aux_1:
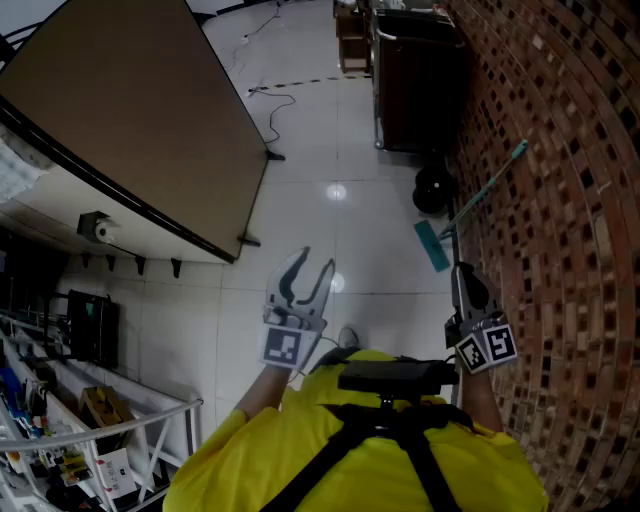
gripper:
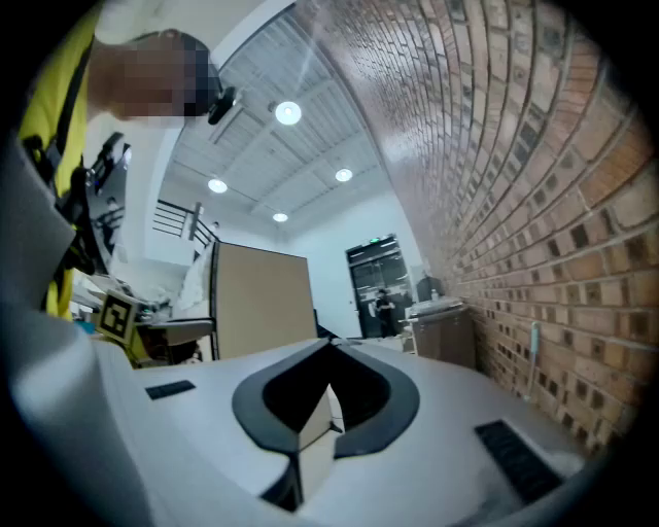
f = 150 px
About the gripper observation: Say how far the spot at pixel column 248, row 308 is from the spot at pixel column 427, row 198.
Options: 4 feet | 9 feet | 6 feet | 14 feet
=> 6 feet
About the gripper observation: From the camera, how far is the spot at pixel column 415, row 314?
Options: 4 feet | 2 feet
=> 4 feet
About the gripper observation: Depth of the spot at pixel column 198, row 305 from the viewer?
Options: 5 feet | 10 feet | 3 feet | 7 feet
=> 3 feet
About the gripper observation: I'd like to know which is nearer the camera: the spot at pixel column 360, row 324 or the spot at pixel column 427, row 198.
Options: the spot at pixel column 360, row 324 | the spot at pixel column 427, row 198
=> the spot at pixel column 427, row 198
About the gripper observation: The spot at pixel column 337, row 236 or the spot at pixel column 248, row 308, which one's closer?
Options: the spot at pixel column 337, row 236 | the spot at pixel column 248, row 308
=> the spot at pixel column 248, row 308
